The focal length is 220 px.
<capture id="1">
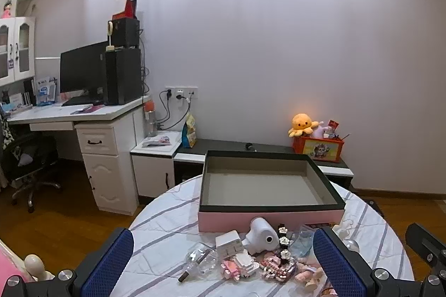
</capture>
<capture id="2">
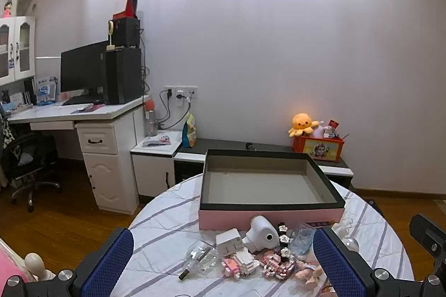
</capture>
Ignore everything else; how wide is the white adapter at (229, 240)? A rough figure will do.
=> around 4 cm
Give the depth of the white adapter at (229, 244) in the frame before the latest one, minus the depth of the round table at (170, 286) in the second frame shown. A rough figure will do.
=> 4 cm
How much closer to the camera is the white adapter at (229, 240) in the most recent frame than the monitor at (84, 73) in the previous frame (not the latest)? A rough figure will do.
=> 102 cm
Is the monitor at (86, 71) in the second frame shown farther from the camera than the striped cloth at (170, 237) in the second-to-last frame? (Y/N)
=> Y
